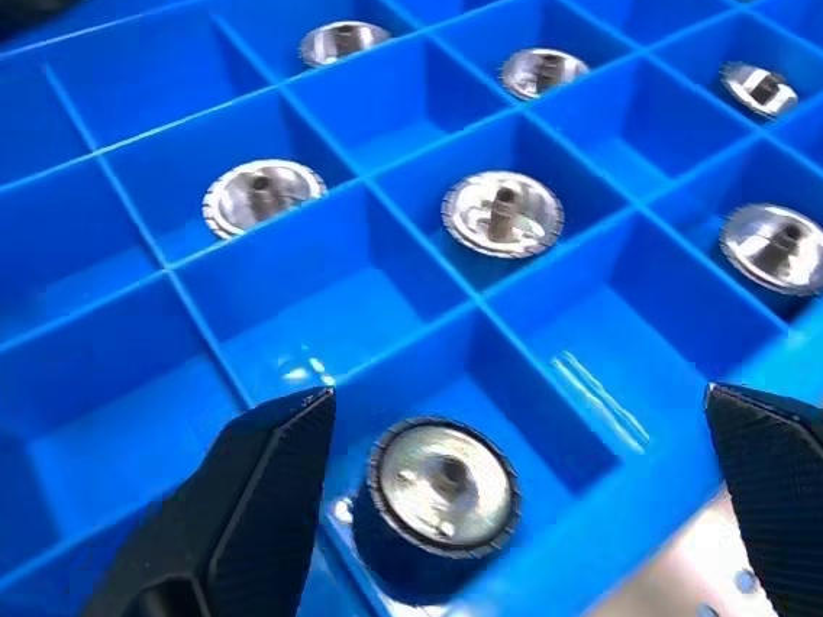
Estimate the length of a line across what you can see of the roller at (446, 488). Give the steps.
Real size ≈ 4.0 cm
Endpoints: (366, 564), (493, 445)
Size in pixels = √((493 - 366)² + (564 - 445)²) = 174 px
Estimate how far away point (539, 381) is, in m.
0.132
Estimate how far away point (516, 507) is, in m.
0.118
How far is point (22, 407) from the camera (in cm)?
13.6
